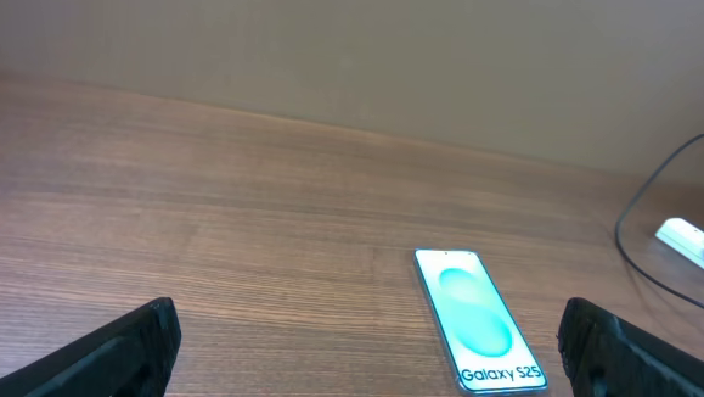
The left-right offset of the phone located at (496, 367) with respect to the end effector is 90 millimeters right.
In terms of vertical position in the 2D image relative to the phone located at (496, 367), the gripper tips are further up.
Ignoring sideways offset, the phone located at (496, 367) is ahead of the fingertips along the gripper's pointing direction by 126 millimeters.
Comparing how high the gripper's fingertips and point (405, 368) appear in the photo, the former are higher.
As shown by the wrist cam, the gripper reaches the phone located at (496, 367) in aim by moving down.
